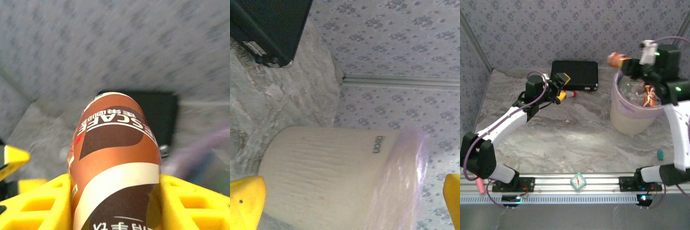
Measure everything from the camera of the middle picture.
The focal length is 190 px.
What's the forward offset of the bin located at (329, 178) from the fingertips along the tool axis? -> 0.191 metres or so.
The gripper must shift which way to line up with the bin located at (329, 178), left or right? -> Looks like left.
